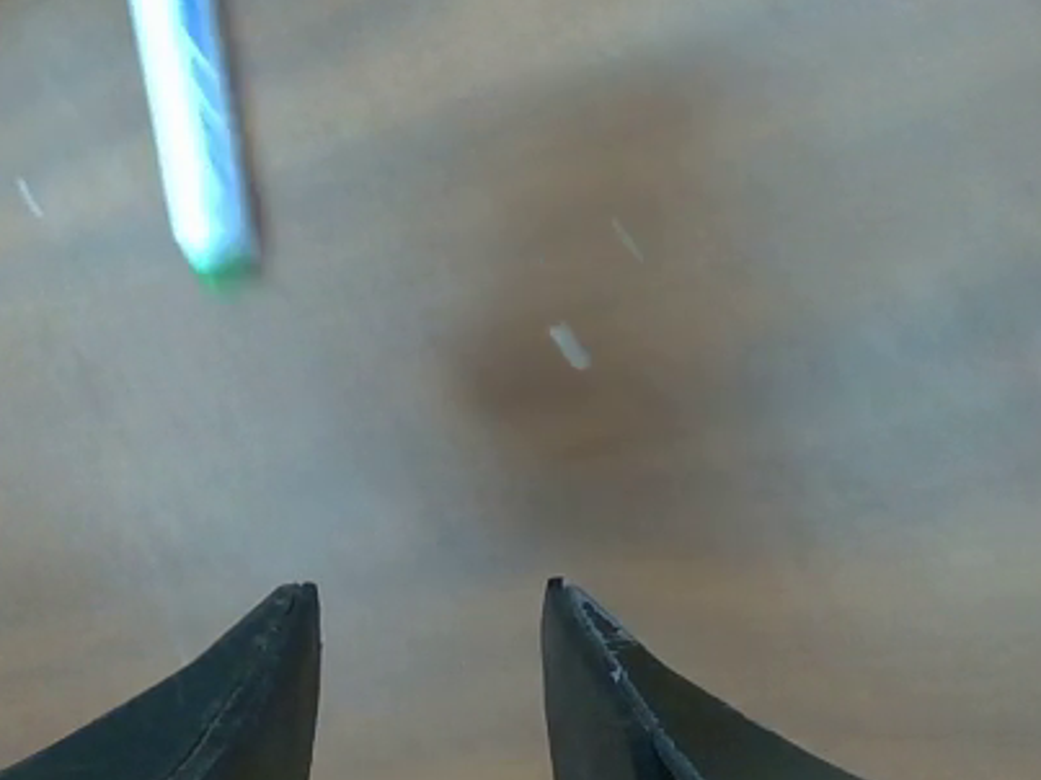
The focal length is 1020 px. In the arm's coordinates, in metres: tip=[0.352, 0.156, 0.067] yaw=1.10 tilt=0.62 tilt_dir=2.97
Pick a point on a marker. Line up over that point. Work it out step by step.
Marker: pixel (171, 3)
Spot straight below the gripper: (483, 507)
Error right in the picture: about -0.050 m
Error up in the picture: about 0.089 m
Picture right, in the arm's axes = (cos(yaw), sin(yaw)) = (cos(1.10), sin(1.10)) = (0.454, 0.891)
Picture up, in the arm's axes = (-sin(yaw), cos(yaw)) = (-0.891, 0.454)
Move = error right * picture right + error up * picture up = -0.050 * (0.454, 0.891) + 0.089 * (-0.891, 0.454) = (-0.102, -0.004) m
New position = tip + move = (0.352, 0.156) + (-0.102, -0.004) = (0.250, 0.152) m
Length of the move = sqrt((-0.102)^2 + (-0.004)^2) = 0.102 m
Lined up already (within 0.02 m)? 0.102 >= 0.02, so no
